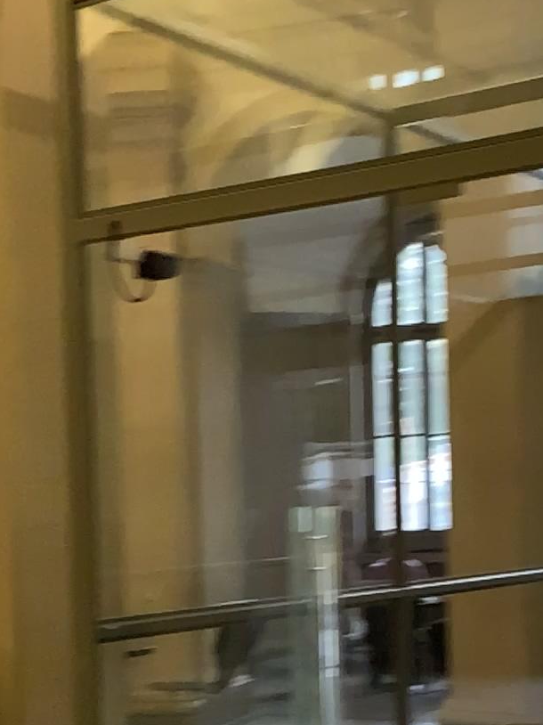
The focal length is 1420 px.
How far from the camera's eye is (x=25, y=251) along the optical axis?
5100 mm

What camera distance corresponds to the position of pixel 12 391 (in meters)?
5.02

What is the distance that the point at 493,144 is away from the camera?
385 cm

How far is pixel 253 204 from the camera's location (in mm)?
4390

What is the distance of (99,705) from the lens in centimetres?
466
